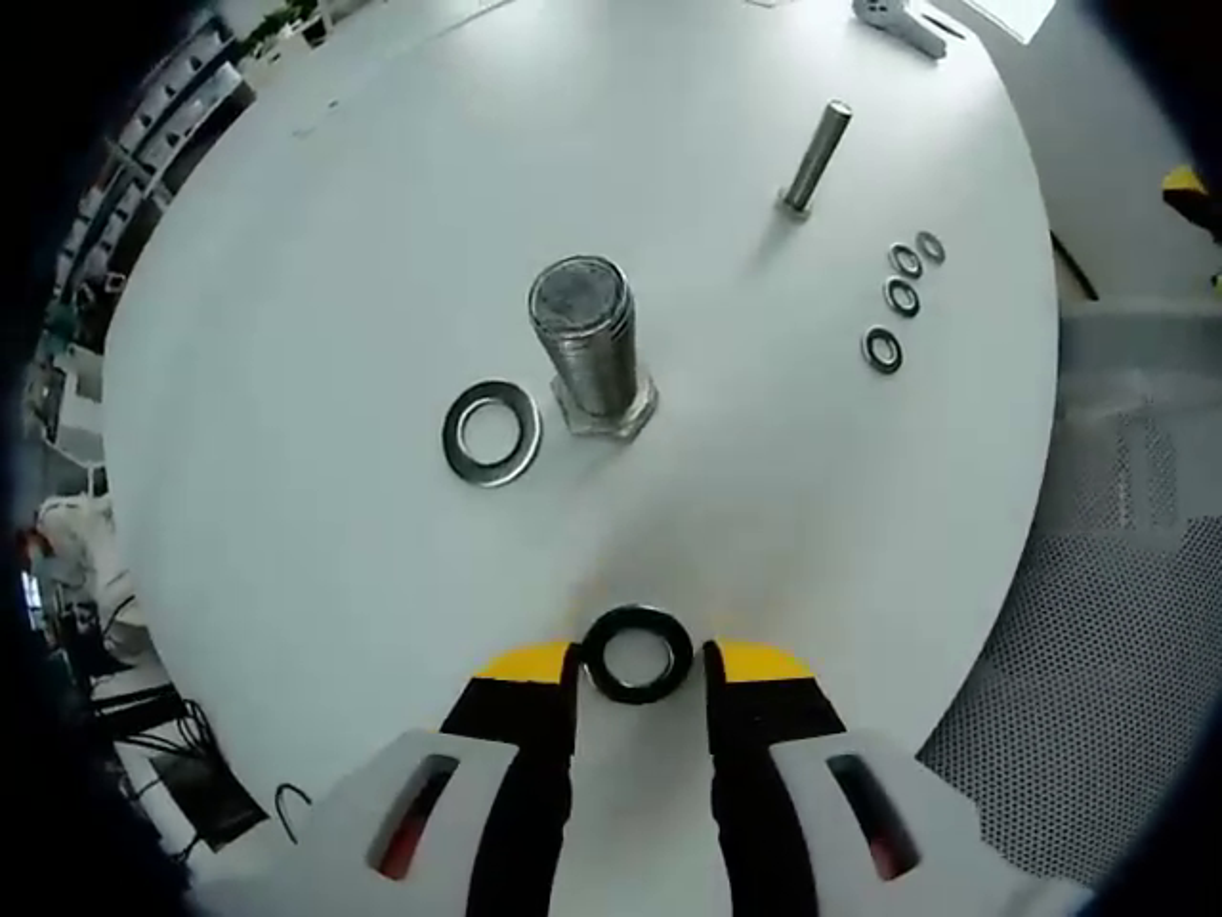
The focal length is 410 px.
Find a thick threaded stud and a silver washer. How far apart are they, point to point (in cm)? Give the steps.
Thick threaded stud: at (583, 342), depth ≈ 6.9 cm
Silver washer: at (489, 432), depth ≈ 13.3 cm
Difference in the image plane ≈ 4.2 cm
Depth difference = 13.3 - 6.9 = 6.4 cm
Total distance = √(difference in the image plane² + depth difference²) = √(4.2² + 6.4²) = 7.7 cm
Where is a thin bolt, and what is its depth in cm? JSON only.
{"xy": [812, 161], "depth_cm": 11.1}
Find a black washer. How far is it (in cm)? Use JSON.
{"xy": [638, 656], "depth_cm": 12.4}
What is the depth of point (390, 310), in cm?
13.9
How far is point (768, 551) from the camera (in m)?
0.13
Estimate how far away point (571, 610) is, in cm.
12.6
